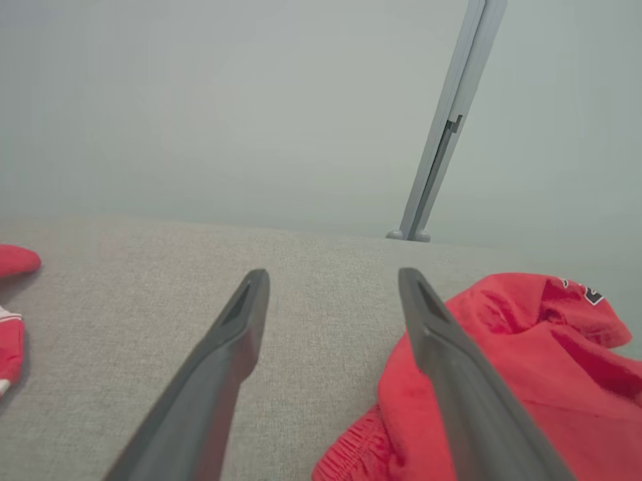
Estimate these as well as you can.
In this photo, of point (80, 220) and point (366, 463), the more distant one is point (80, 220).
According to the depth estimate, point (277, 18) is 54.0cm from the camera.
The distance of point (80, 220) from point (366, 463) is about 39.8cm.
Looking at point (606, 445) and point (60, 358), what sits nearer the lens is point (606, 445).
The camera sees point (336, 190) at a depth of 69.6cm.
